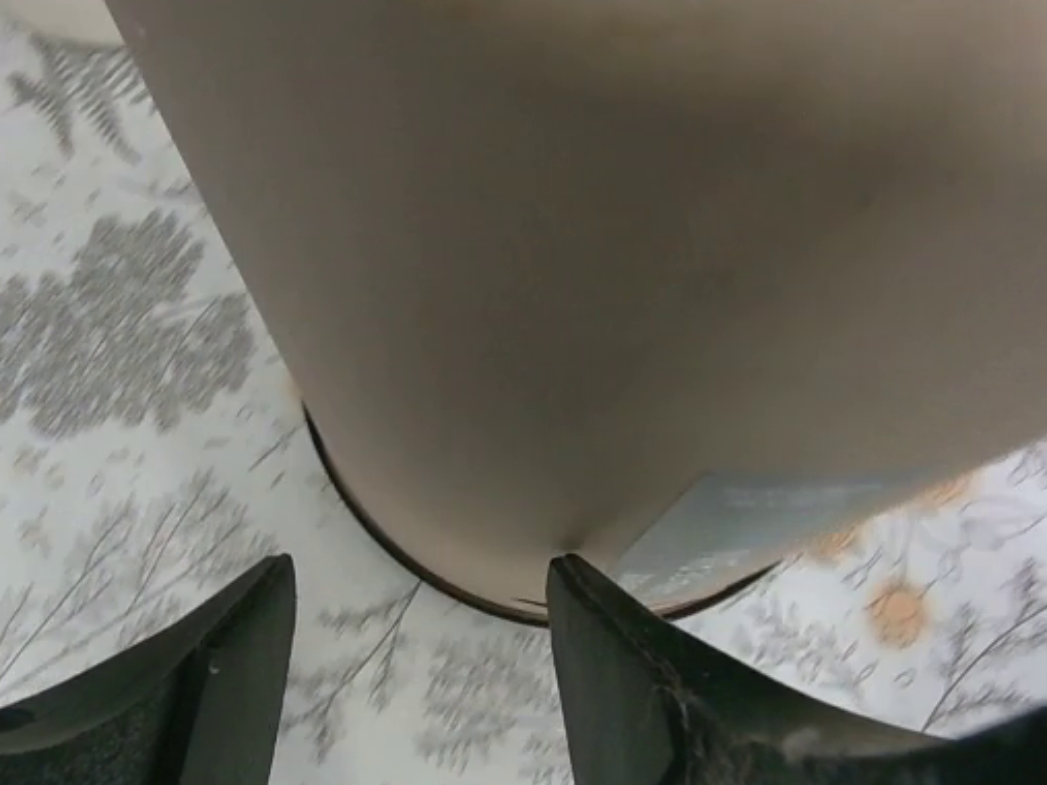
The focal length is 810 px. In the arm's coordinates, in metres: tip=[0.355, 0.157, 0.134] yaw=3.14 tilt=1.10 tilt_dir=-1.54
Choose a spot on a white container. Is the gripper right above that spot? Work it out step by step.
White container: pixel (58, 3)
Going straight down, the gripper lands at: (455, 617)
Offset right in the picture ≈ -0.147 m
Offset up in the picture ≈ 0.231 m
Picture right, in the arm's axes = (cos(yaw), sin(yaw)) = (cos(3.14), sin(3.14)) = (-1.000, 0.002)
Picture up, in the arm's axes = (-sin(yaw), cos(yaw)) = (-0.002, -1.000)
Move = offset right · picture right + offset up · picture up = -0.147 · (-1.000, 0.002) + 0.231 · (-0.002, -1.000) = (0.147, -0.231) m
Target = tip + move = (0.355, 0.157) + (0.147, -0.231) = (0.502, -0.074) m
Distance to move = √(0.147² + (-0.231)²) = 0.274 m
Lined up (within 0.02 m)? 0.274 ≥ 0.02, so no
